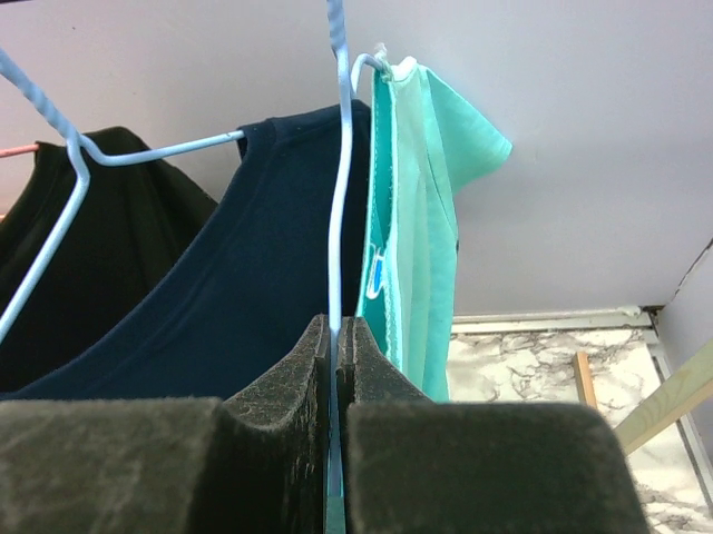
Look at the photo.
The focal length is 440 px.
The distance between the lens and the spot at 619,505 is 30 mm.
Along the camera's viewing axis, the spot at 654,57 is 355 mm out.
Between the spot at 622,95 and the spot at 484,170, the greater distance from the camera belongs to the spot at 484,170.
Looking through the camera, the spot at 138,424 is about 33 mm away.
From where the picture was taken, the spot at 146,41 is about 365 mm away.
The depth of the spot at 583,20 is 336 mm.
The vector from the spot at 583,20 to the spot at 619,505 has a length of 402 mm.
Straight-line distance, the spot at 138,424 to the spot at 146,41: 421 mm.
